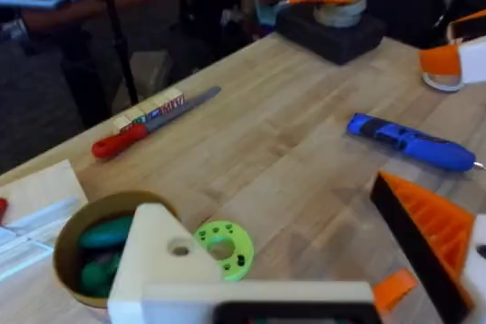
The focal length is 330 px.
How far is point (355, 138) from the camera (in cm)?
61.7
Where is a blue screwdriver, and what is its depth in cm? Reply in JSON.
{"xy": [437, 151], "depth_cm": 53.6}
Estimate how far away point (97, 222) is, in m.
0.41
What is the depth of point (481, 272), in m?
0.10
